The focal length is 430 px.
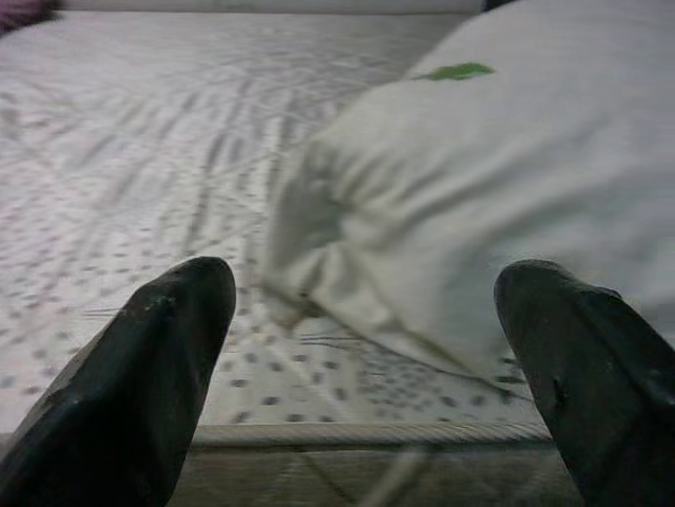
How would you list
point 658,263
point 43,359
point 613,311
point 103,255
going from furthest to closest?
point 103,255
point 43,359
point 658,263
point 613,311

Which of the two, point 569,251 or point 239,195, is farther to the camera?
point 239,195

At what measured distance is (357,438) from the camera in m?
0.23

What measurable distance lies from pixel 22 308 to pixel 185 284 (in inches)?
11.36

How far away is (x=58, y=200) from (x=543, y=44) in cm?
43.4

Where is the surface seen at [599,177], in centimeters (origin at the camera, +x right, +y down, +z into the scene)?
(12.7, -3.7, 20.7)

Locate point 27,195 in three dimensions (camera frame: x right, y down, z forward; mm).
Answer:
(-303, -56, 413)

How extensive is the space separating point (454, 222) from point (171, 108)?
1.716 ft

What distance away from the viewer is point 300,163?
27.5cm

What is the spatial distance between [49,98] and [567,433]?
78.3cm

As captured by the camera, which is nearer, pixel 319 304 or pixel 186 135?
pixel 319 304

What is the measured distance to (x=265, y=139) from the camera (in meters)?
0.53

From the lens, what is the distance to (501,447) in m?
0.23

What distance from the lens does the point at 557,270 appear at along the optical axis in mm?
88

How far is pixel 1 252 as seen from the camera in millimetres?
342

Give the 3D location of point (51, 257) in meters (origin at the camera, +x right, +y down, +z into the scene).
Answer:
(-0.230, 0.003, 0.339)

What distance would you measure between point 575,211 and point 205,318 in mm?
191

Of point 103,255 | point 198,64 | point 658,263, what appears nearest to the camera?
point 658,263

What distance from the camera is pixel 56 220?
38.0 cm

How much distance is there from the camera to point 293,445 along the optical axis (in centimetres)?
22.4

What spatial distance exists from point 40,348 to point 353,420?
0.20 metres

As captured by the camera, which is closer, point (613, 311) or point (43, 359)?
point (613, 311)

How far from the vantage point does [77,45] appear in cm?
90.1
